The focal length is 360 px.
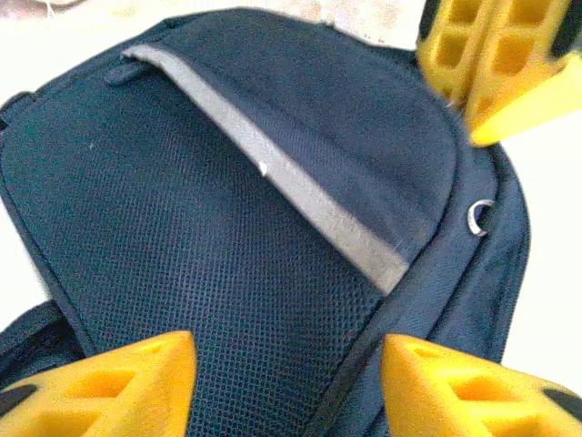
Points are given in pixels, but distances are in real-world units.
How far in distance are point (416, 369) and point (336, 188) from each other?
64 millimetres

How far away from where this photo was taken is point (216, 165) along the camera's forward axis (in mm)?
157

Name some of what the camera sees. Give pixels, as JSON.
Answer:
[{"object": "mesh panel", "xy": [183, 274]}]

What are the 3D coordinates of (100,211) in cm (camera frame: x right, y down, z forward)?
(-8.7, -0.5, 16.7)

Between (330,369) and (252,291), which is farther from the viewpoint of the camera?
(252,291)

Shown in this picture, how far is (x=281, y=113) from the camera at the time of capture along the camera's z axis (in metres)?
0.148

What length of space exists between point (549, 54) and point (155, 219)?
14.9 cm

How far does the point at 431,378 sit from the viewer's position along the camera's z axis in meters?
0.068

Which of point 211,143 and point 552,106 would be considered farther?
point 211,143

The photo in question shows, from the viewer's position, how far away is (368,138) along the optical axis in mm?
128

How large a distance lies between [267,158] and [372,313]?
68 mm

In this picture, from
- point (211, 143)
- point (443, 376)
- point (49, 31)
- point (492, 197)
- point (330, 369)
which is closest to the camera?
point (443, 376)

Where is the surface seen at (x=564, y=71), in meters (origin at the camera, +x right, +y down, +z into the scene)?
(0.075, -0.040, 0.095)

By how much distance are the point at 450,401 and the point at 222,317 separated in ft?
0.281

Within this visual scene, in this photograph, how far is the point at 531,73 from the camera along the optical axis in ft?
0.334

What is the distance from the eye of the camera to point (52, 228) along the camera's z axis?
0.567 feet

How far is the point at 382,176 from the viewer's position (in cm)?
12.0

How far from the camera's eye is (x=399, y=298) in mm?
99
